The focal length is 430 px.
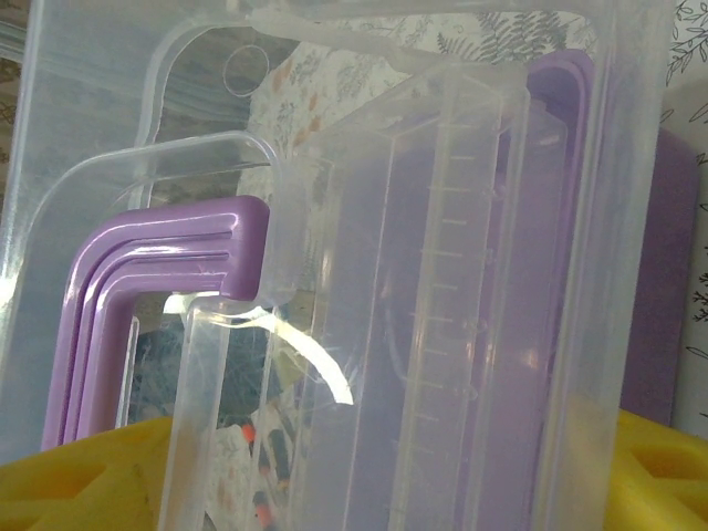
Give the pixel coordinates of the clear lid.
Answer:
(365,278)

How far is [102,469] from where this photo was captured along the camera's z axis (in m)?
0.07

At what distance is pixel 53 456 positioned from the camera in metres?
0.07

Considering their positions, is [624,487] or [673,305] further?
[673,305]

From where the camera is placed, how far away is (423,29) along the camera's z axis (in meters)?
0.33

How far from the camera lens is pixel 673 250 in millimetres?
165

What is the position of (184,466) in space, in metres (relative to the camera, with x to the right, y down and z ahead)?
(-0.033, 0.038, 0.081)

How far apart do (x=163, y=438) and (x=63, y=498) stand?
0.052ft

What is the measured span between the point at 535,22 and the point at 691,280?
16.3cm

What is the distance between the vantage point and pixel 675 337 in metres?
0.16

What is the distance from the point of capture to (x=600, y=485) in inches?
2.48

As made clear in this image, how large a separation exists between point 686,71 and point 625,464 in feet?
0.57

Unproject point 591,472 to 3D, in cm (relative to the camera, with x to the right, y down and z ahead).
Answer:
(3.6, 3.2, 6.5)

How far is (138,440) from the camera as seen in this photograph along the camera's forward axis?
7.6 cm

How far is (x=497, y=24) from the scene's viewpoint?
264 millimetres

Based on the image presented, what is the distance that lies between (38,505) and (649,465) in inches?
3.66
